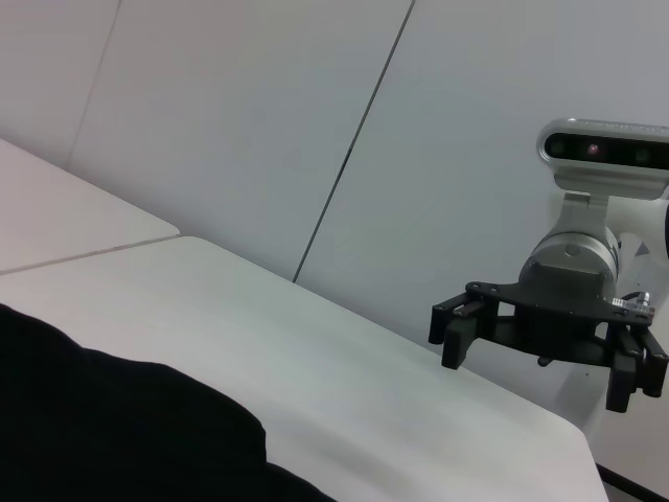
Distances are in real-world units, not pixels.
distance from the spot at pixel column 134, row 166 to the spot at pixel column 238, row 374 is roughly 47.7cm
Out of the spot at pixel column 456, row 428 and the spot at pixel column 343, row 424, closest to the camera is the spot at pixel column 343, row 424.
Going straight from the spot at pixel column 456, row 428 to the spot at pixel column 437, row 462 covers 9.3cm.
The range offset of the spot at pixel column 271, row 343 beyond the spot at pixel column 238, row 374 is 9.5cm.
